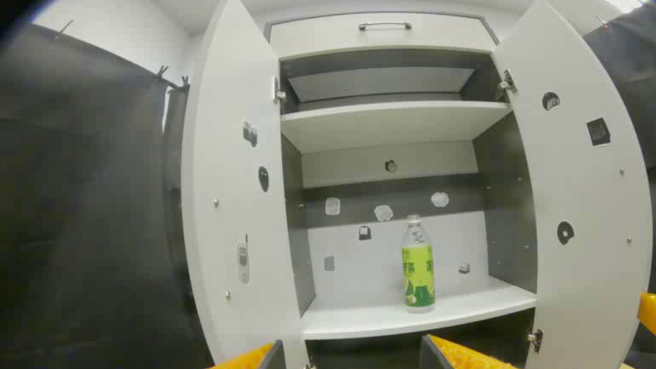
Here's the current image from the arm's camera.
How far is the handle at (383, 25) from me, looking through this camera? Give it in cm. 47.7 cm
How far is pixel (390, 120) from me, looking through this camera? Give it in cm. 53.5 cm
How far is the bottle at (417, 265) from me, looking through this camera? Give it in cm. 44.6 cm
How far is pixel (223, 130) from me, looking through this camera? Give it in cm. 25.9 cm
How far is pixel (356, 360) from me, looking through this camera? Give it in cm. 54.6 cm
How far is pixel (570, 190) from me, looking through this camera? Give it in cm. 28.5 cm
